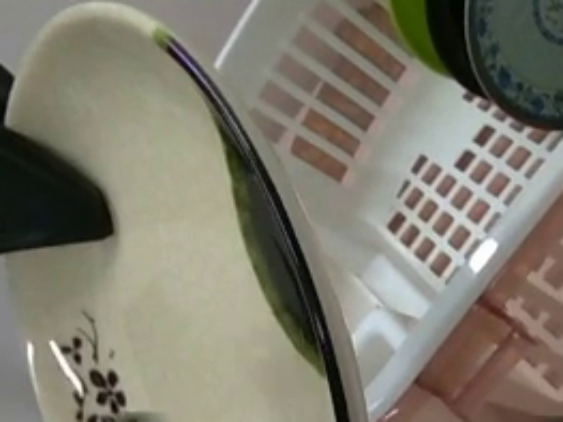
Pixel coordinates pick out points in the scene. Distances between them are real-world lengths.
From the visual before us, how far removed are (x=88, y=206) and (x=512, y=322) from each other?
0.19 meters

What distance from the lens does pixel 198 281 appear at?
17.6cm

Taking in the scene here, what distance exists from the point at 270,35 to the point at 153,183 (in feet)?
1.39

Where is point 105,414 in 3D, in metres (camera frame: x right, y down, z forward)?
(-0.046, 0.054, 0.221)

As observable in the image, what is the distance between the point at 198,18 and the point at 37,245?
0.58 metres

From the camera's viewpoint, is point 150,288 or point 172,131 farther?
point 150,288

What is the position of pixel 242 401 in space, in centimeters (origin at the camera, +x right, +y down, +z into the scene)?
(-0.8, 3.8, 16.7)

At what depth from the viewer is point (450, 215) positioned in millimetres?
581

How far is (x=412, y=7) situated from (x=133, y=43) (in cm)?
38.2

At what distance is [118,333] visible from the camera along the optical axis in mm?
213

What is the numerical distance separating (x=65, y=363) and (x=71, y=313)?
1.6 centimetres

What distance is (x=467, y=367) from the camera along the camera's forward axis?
336 millimetres

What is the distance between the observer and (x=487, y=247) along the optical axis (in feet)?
1.09

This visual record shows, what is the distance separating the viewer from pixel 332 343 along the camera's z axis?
0.409 feet

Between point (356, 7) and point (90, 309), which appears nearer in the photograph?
point (90, 309)

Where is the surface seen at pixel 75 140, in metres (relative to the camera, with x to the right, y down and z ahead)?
(-0.047, -0.016, 0.207)

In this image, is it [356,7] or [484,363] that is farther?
[356,7]

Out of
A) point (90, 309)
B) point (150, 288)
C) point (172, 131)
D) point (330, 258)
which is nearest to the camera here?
point (172, 131)

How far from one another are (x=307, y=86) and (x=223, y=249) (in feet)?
1.51

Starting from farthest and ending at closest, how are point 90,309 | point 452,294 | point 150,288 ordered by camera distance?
point 452,294, point 90,309, point 150,288

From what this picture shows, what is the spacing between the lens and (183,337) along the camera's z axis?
0.607 feet

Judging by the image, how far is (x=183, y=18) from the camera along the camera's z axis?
2.517 ft

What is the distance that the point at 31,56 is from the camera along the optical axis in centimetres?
19.9
